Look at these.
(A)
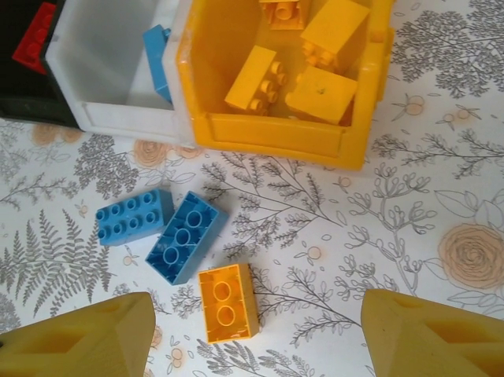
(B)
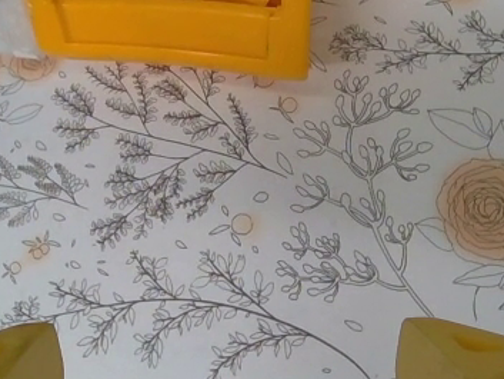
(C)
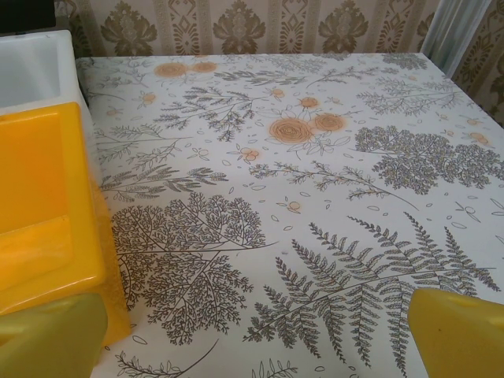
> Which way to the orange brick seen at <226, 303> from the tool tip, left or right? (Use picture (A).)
Left
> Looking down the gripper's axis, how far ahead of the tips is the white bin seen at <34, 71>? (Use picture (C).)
20.2 cm
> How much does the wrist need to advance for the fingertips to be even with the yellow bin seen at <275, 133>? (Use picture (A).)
12.8 cm
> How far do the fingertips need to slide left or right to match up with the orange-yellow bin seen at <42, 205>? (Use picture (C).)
Left by 14.0 cm
